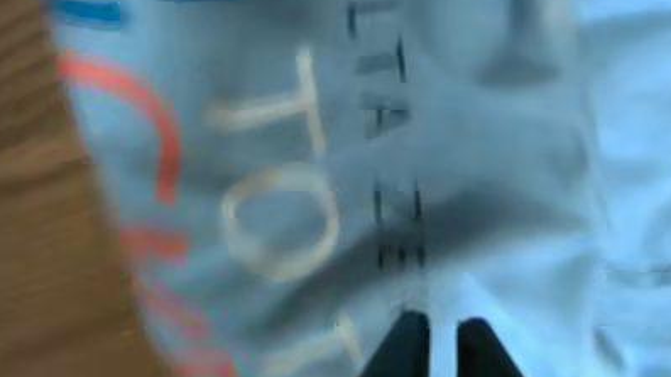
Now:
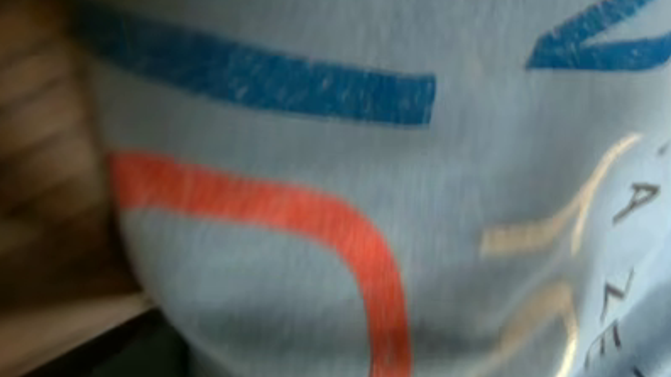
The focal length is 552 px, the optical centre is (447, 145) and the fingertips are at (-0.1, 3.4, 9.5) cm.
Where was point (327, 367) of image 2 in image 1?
[142, 177]
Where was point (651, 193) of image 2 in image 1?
[400, 115]
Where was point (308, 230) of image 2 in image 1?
[117, 92]
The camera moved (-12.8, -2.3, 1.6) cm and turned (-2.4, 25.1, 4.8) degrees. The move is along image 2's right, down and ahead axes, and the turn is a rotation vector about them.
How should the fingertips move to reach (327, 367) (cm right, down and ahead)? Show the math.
Same point in image 1: (142, 177)
Lens distortion: small
Corrected for the turn = (142, 177) rotated by (2.4, -25.1, -4.8) degrees = (-305, 215)
Shift in x = -305 - 327 = -632 px
Pixels from centre = -305 - 447 = -752 px
Depth = (focal length · move right - pixels from centre · move ahead) / shift = (552 · (-12.8) - (-752) · 1.6) / (-632) = (-7065.6 - (-1203.2)) / (-632) = -5862.4 / (-632) = 9.3 cm
Right of the camera = (x - centre x) · depth / focal length = (327 - 447) · 9.3 / 552 = -2.0 cm
Down from the camera = (y - centre y) · depth / focal length = (367 - 145) · 9.3 / 552 = 3.7 cm
Offset = (right, down, depth) - fingertips = (-2.0, 3.7, 9.3) - (-0.1, 3.4, 9.5) = (-1.9, 0.3, -0.2) cm
Between the fingers? yes
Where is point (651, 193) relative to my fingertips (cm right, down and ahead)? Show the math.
Same point in image 1: (400, 115)
Lens distortion: small
Corrected for the turn = (400, 115) rotated by (2.4, -25.1, -4.8) degrees = (124, 101)
Shift in x = 124 - 651 = -527 px
Pixels from centre = 124 - 447 = -323 px
Depth = (focal length · move right - pixels from centre · move ahead) / shift = (552 · (-12.8) - (-323) · 1.6) / (-527) = (-7065.6 - (-516.8)) / (-527) = -6548.8 / (-527) = 12.4 cm
Right of the camera = (x - centre x) · depth / focal length = (651 - 447) · 12.4 / 552 = 4.6 cm
Down from the camera = (y - centre y) · depth / focal length = (193 - 145) · 12.4 / 552 = 1.1 cm
Offset = (right, down, depth) - fingertips = (4.6, 1.1, 12.4) - (-0.1, 3.4, 9.5) = (4.7, -2.3, 2.9) cm
Between the fingers? no
